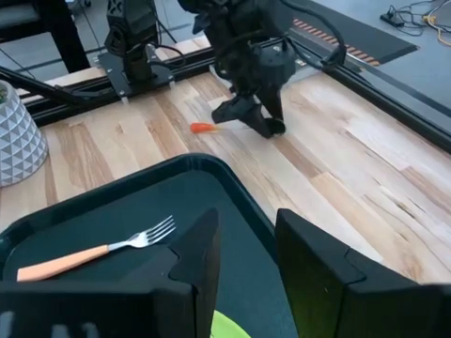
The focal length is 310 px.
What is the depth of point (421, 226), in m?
0.406
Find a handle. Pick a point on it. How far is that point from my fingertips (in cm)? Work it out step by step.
Where the fingertips would meet: pixel (250, 224), depth ≈ 10.9 cm
Handle: pixel (35, 272), depth ≈ 38.4 cm
Forward = object depth − fingertip depth = 38.4 − 10.9 = 27.5 cm
Right of the fingertips ≈ -24.8 cm
Down from the fingertips ≈ 10.9 cm
Distance = √(forward² + right² + down²) = √(27.5² + (-24.8)² + 10.9²) = 38.6 cm
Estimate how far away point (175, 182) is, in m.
0.482
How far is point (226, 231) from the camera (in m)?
0.417
